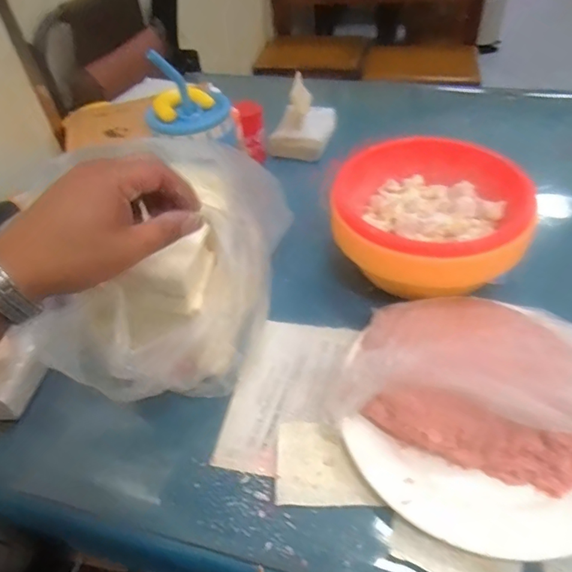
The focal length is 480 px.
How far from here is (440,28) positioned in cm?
206.2

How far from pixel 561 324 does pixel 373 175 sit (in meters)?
0.26

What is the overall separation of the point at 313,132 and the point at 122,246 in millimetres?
515

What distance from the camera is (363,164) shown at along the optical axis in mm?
554

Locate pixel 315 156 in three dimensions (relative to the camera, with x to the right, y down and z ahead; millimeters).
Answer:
(46, -205, 761)

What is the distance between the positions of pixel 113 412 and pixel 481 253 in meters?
0.39

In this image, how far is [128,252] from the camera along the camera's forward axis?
1.044 ft

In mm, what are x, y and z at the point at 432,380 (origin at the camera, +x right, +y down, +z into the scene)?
(121, 78, 398)

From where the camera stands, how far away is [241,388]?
0.48 meters

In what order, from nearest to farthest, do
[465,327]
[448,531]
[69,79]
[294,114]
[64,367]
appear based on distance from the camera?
[448,531] → [64,367] → [465,327] → [294,114] → [69,79]

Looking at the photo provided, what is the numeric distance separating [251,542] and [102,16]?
3.129ft

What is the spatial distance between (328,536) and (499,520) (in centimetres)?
13.1

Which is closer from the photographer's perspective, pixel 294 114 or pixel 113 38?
pixel 294 114

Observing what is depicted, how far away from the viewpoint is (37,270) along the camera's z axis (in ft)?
0.95

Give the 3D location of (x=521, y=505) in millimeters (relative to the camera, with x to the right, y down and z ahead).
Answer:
(184, 171, 374)

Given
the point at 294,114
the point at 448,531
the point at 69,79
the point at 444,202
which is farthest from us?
the point at 69,79

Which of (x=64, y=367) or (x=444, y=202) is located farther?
(x=444, y=202)

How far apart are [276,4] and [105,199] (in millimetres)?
2038

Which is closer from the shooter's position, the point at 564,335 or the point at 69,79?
the point at 564,335

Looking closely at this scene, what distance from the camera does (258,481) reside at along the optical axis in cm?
41.0

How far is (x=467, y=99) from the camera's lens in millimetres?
843

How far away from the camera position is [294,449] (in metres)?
0.43

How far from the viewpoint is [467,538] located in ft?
1.17
